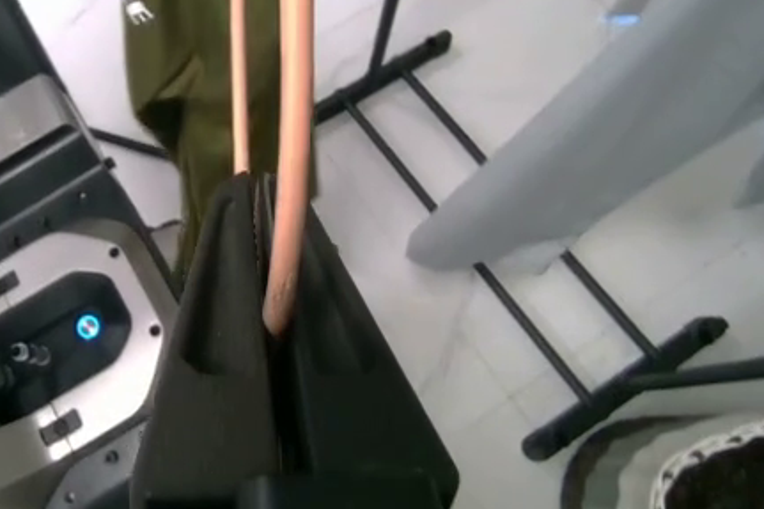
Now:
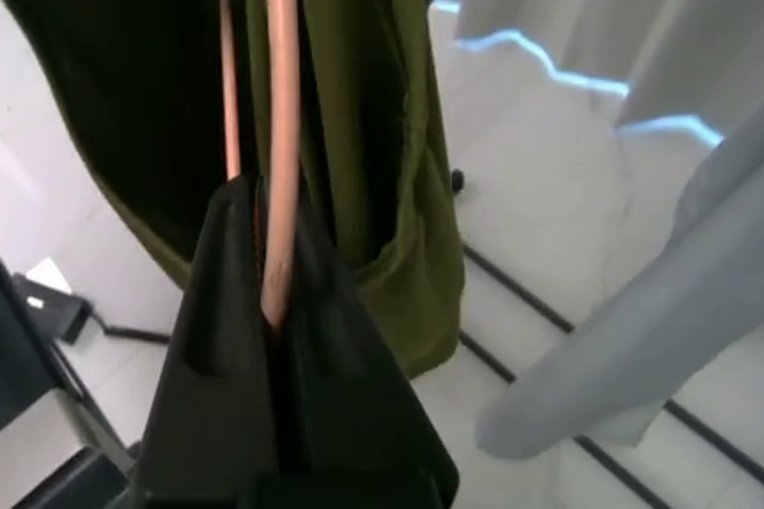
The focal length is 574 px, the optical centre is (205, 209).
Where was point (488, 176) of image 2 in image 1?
[476, 45]
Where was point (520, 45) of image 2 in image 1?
out of view
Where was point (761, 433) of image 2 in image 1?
[642, 300]
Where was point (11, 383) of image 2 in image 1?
[0, 67]
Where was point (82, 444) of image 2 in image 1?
[63, 121]
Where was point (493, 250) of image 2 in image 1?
[461, 113]
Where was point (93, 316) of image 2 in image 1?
hidden
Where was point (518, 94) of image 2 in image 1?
out of view
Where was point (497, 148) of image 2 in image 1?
[490, 17]
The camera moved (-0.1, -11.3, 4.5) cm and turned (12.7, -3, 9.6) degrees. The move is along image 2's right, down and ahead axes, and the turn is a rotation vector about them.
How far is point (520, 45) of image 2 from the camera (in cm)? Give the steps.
In image 1: out of view, so can't triangulate
Estimated depth ≈ 137.7 cm
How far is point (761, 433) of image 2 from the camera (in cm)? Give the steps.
In image 1: (642, 300)
Lens distortion: too large to triangulate
Estimated depth ≈ 87.6 cm
